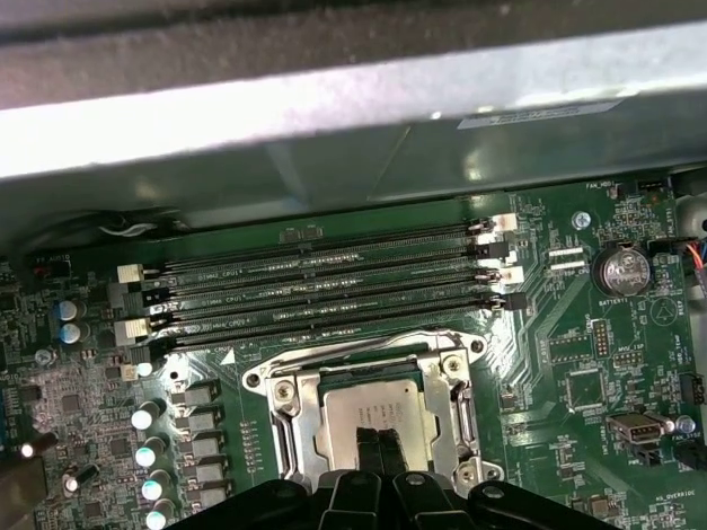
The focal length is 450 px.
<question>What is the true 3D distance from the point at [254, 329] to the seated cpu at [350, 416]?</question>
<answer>0.053 m</answer>
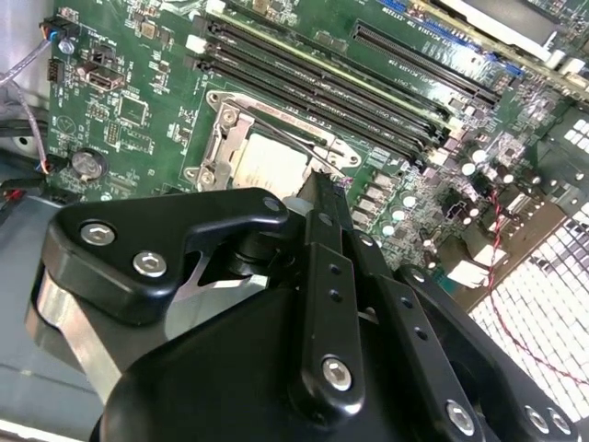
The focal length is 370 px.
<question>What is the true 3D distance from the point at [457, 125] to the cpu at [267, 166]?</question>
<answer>0.113 m</answer>
